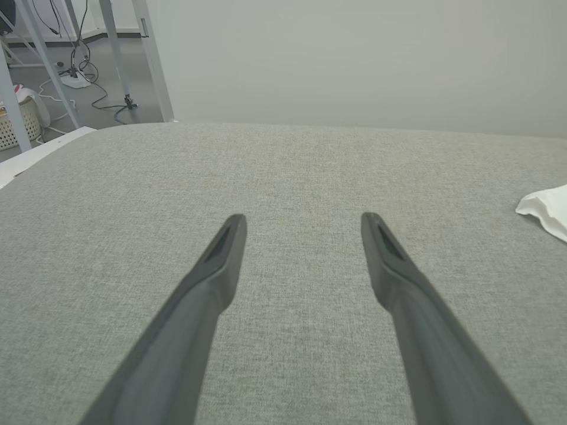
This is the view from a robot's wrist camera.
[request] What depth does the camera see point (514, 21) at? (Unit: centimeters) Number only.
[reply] 42.3
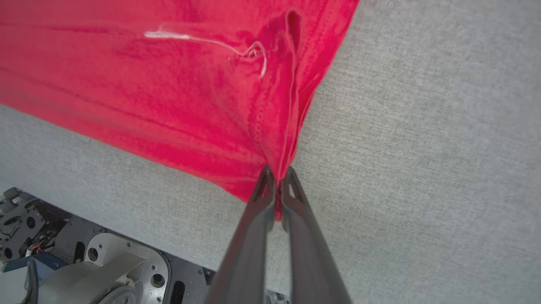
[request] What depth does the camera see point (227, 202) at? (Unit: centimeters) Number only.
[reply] 13.8
